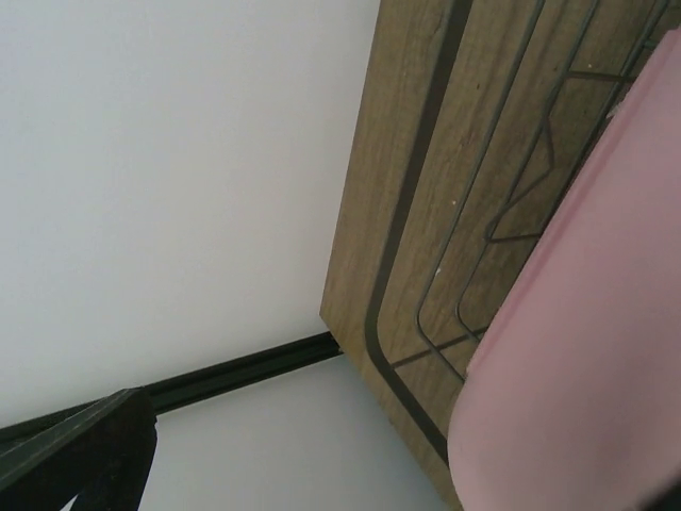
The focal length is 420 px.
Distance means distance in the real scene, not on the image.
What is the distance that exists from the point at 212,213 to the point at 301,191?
0.097m

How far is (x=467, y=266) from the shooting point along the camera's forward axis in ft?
1.089

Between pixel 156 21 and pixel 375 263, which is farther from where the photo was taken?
pixel 375 263

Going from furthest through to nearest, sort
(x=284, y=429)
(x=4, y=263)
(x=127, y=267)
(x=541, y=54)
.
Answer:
(x=284, y=429) > (x=127, y=267) > (x=4, y=263) > (x=541, y=54)

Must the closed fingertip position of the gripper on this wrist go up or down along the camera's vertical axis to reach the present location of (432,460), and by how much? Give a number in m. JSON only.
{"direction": "down", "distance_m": 0.169}

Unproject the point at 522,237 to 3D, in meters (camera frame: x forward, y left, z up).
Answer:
(0.277, -0.119, 0.014)

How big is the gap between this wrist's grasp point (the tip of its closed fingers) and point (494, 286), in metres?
0.243

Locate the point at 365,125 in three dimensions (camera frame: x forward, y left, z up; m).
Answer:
(0.416, -0.021, 0.134)

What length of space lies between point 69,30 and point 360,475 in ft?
1.651

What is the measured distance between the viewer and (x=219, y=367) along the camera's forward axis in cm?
54.1

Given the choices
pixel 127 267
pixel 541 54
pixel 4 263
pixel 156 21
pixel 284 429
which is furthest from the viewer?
pixel 284 429

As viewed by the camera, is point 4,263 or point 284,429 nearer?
point 4,263

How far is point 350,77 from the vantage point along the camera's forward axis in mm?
396

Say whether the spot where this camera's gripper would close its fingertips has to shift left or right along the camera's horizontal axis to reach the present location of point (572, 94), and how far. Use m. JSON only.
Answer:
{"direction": "right", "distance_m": 0.130}

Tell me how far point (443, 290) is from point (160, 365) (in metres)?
0.350

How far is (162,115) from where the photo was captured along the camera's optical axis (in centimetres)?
33.3

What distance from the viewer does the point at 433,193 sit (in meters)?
0.349

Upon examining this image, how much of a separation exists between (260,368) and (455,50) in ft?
1.433

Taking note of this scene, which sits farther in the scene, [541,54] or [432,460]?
[432,460]

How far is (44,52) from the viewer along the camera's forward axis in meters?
0.274

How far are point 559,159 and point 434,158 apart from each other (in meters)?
0.109

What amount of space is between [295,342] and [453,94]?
40.8 cm

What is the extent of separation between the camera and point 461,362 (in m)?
0.357

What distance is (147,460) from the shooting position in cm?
9.2

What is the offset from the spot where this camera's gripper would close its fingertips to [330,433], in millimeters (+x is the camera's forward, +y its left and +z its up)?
(430, 19, -186)

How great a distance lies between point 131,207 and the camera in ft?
1.198

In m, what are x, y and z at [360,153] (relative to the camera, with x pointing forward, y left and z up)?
(0.433, -0.016, 0.109)
